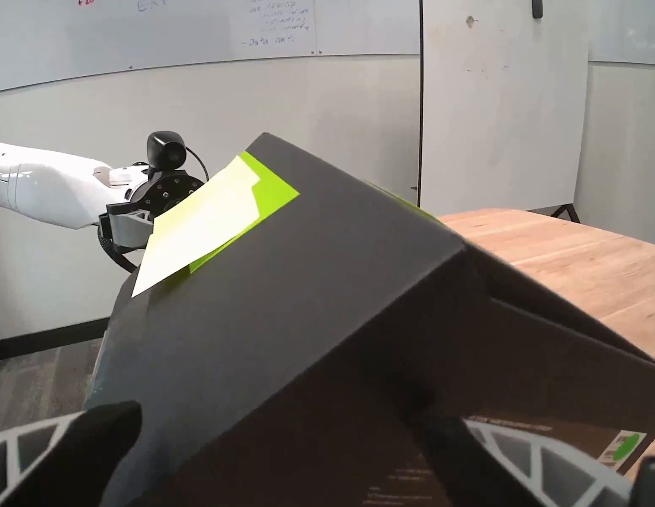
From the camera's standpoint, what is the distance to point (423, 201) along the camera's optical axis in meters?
2.21

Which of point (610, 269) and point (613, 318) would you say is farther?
point (610, 269)

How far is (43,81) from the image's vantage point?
1.50 m

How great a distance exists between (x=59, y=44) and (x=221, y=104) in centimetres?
72.0

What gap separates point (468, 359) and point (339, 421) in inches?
1.38

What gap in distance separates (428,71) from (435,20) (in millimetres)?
229

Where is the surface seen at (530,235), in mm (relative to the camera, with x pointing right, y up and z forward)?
(425, 42, 878)

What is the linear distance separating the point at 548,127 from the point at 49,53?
8.362ft

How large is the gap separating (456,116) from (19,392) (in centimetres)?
243.2

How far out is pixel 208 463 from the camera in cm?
9.8

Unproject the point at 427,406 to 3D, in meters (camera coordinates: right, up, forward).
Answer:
(0.027, -0.039, 0.104)

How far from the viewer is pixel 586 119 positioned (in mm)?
2584

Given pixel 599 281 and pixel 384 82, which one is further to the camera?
pixel 384 82

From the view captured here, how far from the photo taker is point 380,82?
2.17 meters

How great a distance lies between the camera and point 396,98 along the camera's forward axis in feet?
7.34

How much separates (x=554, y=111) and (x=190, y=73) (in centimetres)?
199.0

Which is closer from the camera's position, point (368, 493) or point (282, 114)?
point (368, 493)

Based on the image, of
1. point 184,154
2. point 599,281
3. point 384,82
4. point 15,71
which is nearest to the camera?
point 184,154

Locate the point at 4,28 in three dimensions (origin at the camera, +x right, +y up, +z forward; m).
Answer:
(-1.257, 0.936, 1.369)

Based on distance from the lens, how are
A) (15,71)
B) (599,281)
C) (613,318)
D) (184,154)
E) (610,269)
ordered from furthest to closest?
(15,71), (610,269), (599,281), (613,318), (184,154)

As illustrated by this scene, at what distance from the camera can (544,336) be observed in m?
0.11

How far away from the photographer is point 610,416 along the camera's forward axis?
14.3 centimetres

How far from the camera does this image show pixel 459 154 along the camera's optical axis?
7.241 feet
